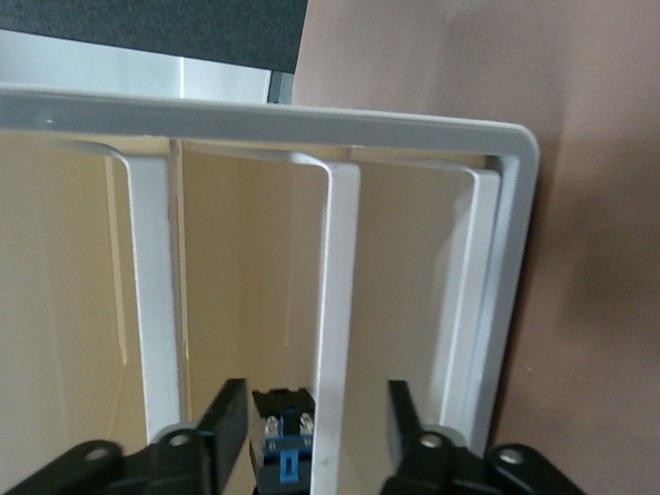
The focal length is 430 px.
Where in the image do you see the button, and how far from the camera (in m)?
[284,455], 0.202 m

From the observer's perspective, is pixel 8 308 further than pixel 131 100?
Yes

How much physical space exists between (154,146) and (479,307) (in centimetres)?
15.4

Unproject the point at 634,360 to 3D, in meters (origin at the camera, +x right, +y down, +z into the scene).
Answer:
(0.109, 0.041, 0.149)

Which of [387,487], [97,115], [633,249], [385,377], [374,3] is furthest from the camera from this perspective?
[374,3]

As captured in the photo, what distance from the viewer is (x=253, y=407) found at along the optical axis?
0.723ft

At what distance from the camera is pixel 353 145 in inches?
5.98

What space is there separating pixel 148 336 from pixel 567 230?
0.566 feet

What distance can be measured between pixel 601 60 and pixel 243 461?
27.8 cm

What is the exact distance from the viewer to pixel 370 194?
233mm

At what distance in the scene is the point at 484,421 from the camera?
211mm

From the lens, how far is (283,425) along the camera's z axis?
206mm

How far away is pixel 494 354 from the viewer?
0.204 meters

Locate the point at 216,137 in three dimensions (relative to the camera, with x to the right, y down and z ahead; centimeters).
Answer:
(-3.6, -3.5, 13.8)

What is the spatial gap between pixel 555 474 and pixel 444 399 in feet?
0.373

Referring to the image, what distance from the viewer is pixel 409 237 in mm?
237

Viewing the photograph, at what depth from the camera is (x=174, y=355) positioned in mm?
166

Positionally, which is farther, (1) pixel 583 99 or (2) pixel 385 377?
(2) pixel 385 377
